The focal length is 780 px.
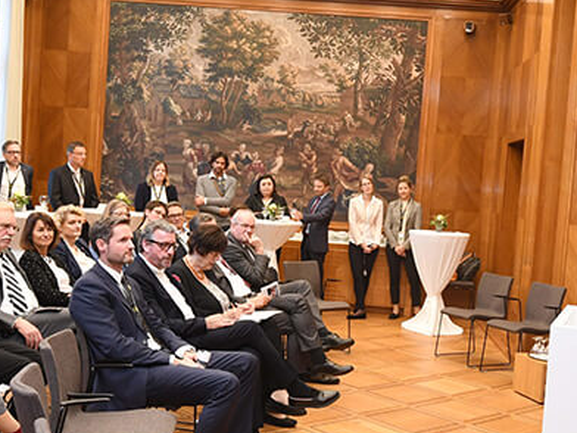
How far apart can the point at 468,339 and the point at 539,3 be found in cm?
424

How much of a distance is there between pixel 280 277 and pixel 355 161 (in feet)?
11.4

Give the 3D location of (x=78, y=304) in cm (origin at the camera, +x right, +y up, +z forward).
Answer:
(-115, -48, 430)

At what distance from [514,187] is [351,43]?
10.9 feet

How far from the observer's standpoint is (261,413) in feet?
16.8

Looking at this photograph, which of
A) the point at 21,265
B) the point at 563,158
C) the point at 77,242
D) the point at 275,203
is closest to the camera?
the point at 21,265

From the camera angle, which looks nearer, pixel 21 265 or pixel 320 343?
pixel 21 265

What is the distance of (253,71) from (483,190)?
399cm

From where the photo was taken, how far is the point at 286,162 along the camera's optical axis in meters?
12.1

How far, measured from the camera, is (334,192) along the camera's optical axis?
39.4 ft

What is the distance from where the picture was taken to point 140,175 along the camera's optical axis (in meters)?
12.1

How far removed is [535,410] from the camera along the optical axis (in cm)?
642

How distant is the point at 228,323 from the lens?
16.8 ft

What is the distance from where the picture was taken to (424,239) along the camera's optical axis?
385 inches

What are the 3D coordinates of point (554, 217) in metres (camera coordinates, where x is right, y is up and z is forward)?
(2.97, -0.01, 8.71)

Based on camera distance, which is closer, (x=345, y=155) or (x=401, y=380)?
(x=401, y=380)

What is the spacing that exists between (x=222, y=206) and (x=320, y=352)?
3979 millimetres

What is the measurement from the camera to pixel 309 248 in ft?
35.2

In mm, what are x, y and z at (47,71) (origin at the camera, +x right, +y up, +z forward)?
(-3725, 2246, 12160)

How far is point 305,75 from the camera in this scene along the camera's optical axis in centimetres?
1205

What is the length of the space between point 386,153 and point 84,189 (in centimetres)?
472

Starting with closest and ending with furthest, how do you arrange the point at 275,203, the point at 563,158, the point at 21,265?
the point at 21,265
the point at 563,158
the point at 275,203

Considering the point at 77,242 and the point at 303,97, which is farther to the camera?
the point at 303,97
